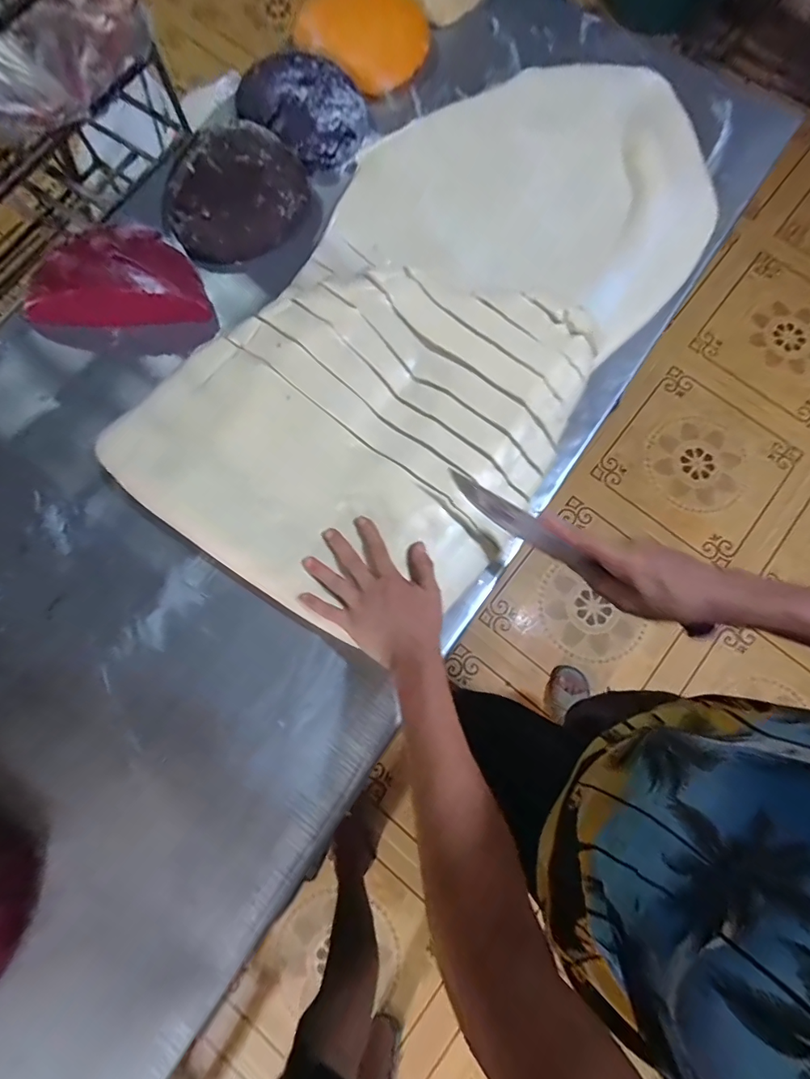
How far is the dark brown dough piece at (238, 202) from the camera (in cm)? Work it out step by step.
Edges: (165, 195), (312, 194)
True span ≈ 22.0 cm
Apparent span = √((312 − 165)² + (195 − 194)²) = 147 px
Focal length ≈ 460 px
Distance = focal length × true span ÷ apparent span = 460 × 22.0 ÷ 147 = 68.8 cm
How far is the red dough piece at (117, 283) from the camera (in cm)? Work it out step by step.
Edges: (23, 308), (211, 308)
True span ≈ 27.1 cm
Apparent span = 211 − 23 = 188 px
Distance = focal length × true span ÷ apparent span = 460 × 27.1 ÷ 188 = 66.3 cm
